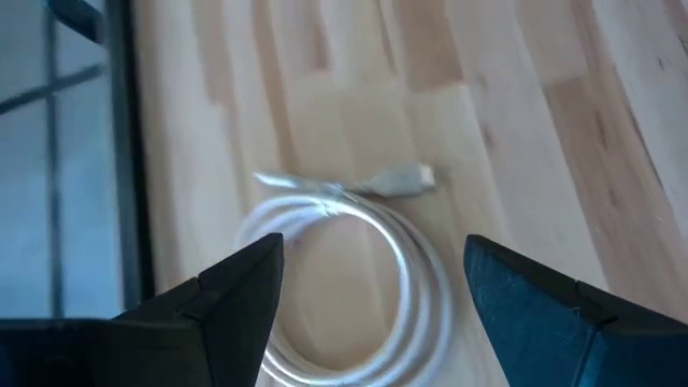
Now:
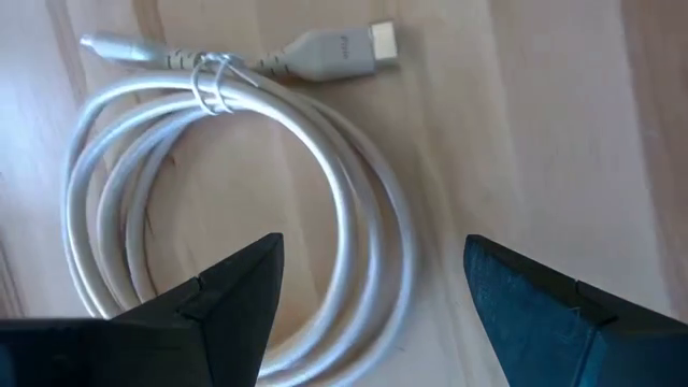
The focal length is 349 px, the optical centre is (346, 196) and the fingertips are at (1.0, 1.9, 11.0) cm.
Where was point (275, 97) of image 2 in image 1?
[366, 208]
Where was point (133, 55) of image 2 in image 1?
[285, 183]
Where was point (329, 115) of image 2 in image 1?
[396, 217]
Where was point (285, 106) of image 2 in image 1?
[370, 212]
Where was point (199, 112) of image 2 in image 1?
[320, 214]
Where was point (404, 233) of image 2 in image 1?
[444, 293]
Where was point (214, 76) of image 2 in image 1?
[331, 196]
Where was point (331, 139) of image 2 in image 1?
[398, 231]
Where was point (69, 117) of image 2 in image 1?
[239, 222]
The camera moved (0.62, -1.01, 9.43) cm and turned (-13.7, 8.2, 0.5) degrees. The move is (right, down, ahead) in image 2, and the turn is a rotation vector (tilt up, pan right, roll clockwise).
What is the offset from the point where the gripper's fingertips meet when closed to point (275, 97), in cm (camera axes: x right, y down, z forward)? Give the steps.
Same point in image 1: (366, 208)
Lens distortion: small
Corrected for the turn = (366, 208) rotated by (13.7, -8.2, -0.5) degrees = (315, 123)
Shift in x = 315 - 275 = 40 px
Pixels from centre = 315 - 346 = -31 px
Depth = (focal length * move right - pixels from centre * move ahead) / shift = (349 * 0.62 - (-31) * 9.43) / 40 = (216.38 - (-292.33)) / 40 = 508.71 / 40 = 12.7 cm
Right of the camera = (x - centre x) * depth / focal length = (275 - 346) * 12.7 / 349 = -2.6 cm
Down from the camera = (y - centre y) * depth / focal length = (97 - 196) * 12.7 / 349 = -3.6 cm
Offset = (right, down, depth) - fingertips = (-2.6, -3.6, 12.7) - (1.0, 1.9, 11.0) = (-3.6, -5.5, 1.7) cm
Between the fingers? no
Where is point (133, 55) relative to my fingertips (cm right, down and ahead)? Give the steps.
Same point in image 1: (285, 183)
Lens distortion: small
Corrected for the turn = (285, 183) rotated by (13.7, -8.2, -0.5) degrees = (228, 96)
Shift in x = 228 - 133 = 95 px
Pixels from centre = 228 - 346 = -118 px
Depth = (focal length * move right - pixels from centre * move ahead) / shift = (349 * 0.62 - (-118) * 9.43) / 95 = (216.38 - (-1112.74)) / 95 = 1329.12 / 95 = 14.0 cm
Right of the camera = (x - centre x) * depth / focal length = (133 - 346) * 14.0 / 349 = -8.5 cm
Down from the camera = (y - centre y) * depth / focal length = (55 - 196) * 14.0 / 349 = -5.7 cm
Offset = (right, down, depth) - fingertips = (-8.5, -5.7, 14.0) - (1.0, 1.9, 11.0) = (-9.5, -7.6, 3.0) cm
Between the fingers? no
